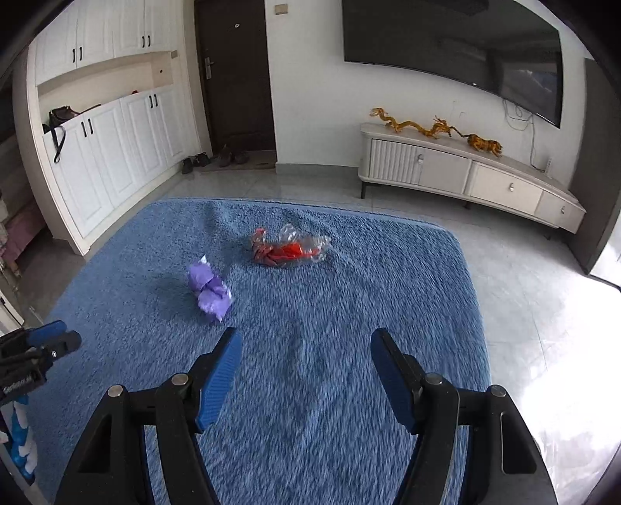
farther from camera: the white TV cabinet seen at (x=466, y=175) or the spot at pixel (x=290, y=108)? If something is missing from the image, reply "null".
The spot at pixel (x=290, y=108)

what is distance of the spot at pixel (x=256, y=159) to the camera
Approx. 192.8 cm

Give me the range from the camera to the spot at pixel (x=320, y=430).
Approx. 14.7 cm

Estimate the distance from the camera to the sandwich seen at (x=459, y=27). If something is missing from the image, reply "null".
null

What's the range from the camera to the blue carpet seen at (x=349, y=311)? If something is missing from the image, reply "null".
Approx. 22.3 cm

